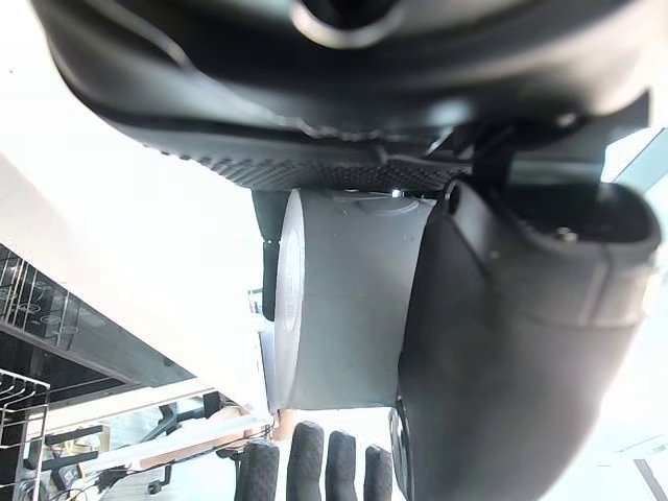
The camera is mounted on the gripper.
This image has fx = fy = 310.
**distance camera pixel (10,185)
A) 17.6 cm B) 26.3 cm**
A)

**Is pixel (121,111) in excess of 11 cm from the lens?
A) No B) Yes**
A)

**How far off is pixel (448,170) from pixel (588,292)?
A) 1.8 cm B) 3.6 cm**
B)

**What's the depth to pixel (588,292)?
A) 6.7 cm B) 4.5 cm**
B)

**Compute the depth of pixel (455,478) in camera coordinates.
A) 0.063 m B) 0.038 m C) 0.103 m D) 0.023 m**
A)

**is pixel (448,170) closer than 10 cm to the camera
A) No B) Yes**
B)

